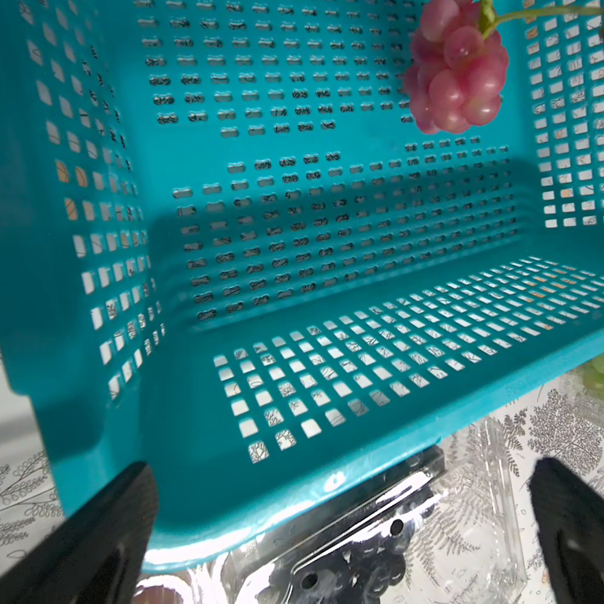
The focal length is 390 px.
Ignoring sideways offset, the teal basket at column 281, row 281 is ahead of the fingertips along the gripper's axis by 14 centimetres.
Centering the tool tip on the teal basket at column 281, row 281 calls for a sideways translation of 3 centimetres to the left.
